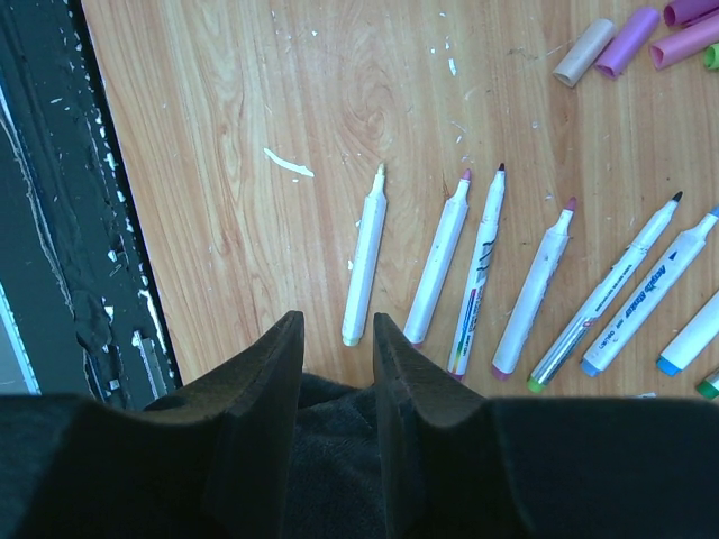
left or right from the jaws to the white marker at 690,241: Right
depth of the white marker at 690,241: 22.5 centimetres
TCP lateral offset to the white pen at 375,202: Right by 1.8 centimetres
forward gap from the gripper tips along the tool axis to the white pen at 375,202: 10.9 centimetres
